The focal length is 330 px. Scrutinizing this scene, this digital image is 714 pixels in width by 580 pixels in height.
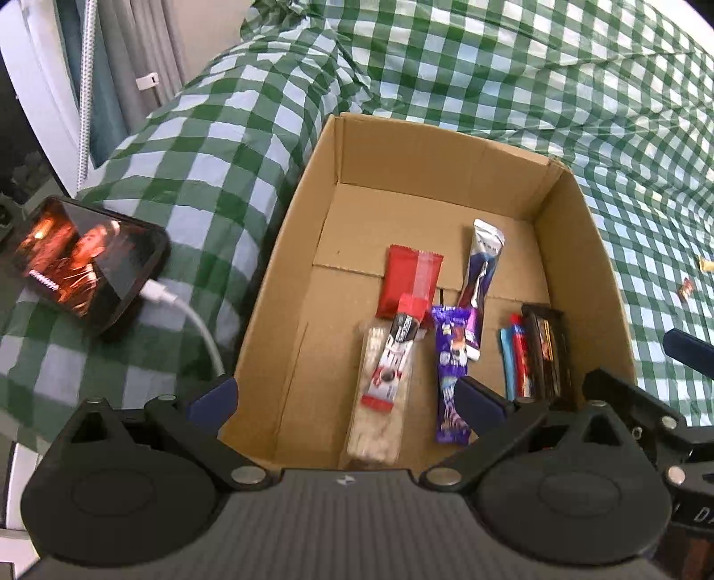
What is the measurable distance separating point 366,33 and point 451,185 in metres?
0.33

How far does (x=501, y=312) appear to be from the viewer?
0.32m

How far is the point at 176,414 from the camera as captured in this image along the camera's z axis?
8.0 cm

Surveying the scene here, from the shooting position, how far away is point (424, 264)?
0.32 m

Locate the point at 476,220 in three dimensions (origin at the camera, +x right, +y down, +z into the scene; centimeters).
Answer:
(14.5, -8.7, 34.6)

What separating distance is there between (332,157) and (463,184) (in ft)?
0.51

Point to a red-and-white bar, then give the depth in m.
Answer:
(392, 356), 0.251 m

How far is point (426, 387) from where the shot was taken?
26.7cm

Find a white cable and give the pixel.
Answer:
(201, 323)

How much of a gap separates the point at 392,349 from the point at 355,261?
117 mm

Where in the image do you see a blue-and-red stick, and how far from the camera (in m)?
(517, 361), 0.271 m

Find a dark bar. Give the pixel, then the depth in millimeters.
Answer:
[546,347], 261 millimeters

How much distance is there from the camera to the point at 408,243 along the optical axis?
35.3 cm

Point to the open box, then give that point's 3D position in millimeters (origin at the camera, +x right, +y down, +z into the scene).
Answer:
[575, 249], at (236, -50, 282)

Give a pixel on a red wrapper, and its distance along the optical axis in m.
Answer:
(408,278), 0.314 m

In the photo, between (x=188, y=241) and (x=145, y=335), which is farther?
(x=188, y=241)

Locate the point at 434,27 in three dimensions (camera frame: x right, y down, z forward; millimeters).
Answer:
(144, -448, 400)

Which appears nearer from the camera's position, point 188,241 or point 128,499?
point 128,499

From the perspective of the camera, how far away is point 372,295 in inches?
12.54

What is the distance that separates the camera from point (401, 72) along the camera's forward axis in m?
0.47

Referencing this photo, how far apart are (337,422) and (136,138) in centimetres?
31.6

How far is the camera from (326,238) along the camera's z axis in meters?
0.35

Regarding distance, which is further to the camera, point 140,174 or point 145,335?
point 140,174
